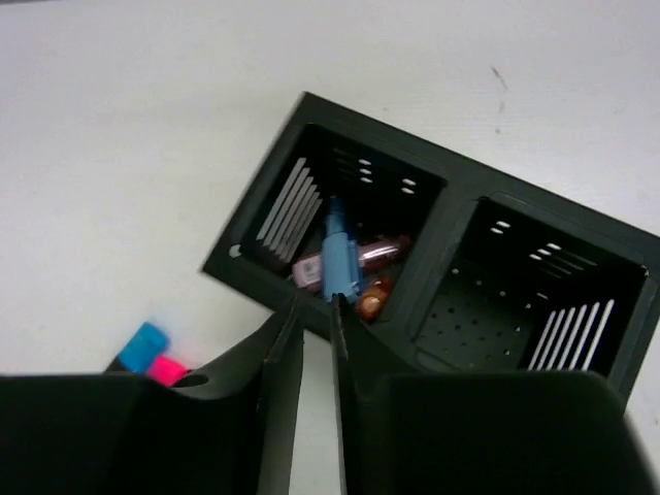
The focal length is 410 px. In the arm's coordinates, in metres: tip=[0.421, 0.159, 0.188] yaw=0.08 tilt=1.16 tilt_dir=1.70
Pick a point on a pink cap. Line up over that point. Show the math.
Pink cap: at (163, 370)
Spot straight below the gripper: (328, 313)
Gap right in the image ≈ -0.139 m
Gap up in the image ≈ -0.023 m
Image right, in the arm's axes = (cos(yaw), sin(yaw)) = (cos(0.08), sin(0.08)) = (0.997, 0.080)
Image up, in the arm's axes = (-sin(yaw), cos(yaw)) = (-0.080, 0.997)
Move = gap right × image right + gap up × image up = -0.139 × (0.997, 0.080) + (-0.023) × (-0.080, 0.997) = (-0.137, -0.034) m
New position = tip + move = (0.421, 0.159) + (-0.137, -0.034) = (0.284, 0.125) m
Length of the move = √((-0.137)² + (-0.034)²) = 0.141 m
Lined up already (within 0.02 m)? 0.141 ≥ 0.02, so no
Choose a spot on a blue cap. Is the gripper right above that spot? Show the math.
Blue cap: at (150, 342)
Spot straight below the gripper: (328, 313)
Gap right in the image ≈ -0.151 m
Gap up in the image ≈ -0.003 m
Image right, in the arm's axes = (cos(yaw), sin(yaw)) = (cos(0.08), sin(0.08)) = (0.997, 0.080)
Image up, in the arm's axes = (-sin(yaw), cos(yaw)) = (-0.080, 0.997)
Move = gap right × image right + gap up × image up = -0.151 × (0.997, 0.080) + (-0.003) × (-0.080, 0.997) = (-0.150, -0.015) m
New position = tip + move = (0.421, 0.159) + (-0.150, -0.015) = (0.271, 0.144) m
Length of the move = √((-0.150)² + (-0.015)²) = 0.151 m
Lined up (within 0.02 m)? 0.151 ≥ 0.02, so no
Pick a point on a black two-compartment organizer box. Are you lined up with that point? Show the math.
Black two-compartment organizer box: at (517, 277)
Spot straight below the gripper: (328, 313)
Gap right in the image ≈ 0.111 m
Gap up in the image ≈ 0.031 m
Image right, in the arm's axes = (cos(yaw), sin(yaw)) = (cos(0.08), sin(0.08)) = (0.997, 0.080)
Image up, in the arm's axes = (-sin(yaw), cos(yaw)) = (-0.080, 0.997)
Move = gap right × image right + gap up × image up = 0.111 × (0.997, 0.080) + 0.031 × (-0.080, 0.997) = (0.108, 0.040) m
New position = tip + move = (0.421, 0.159) + (0.108, 0.040) = (0.529, 0.199) m
Length of the move = √(0.108² + 0.040²) = 0.115 m
Lined up (within 0.02 m)? 0.115 ≥ 0.02, so no
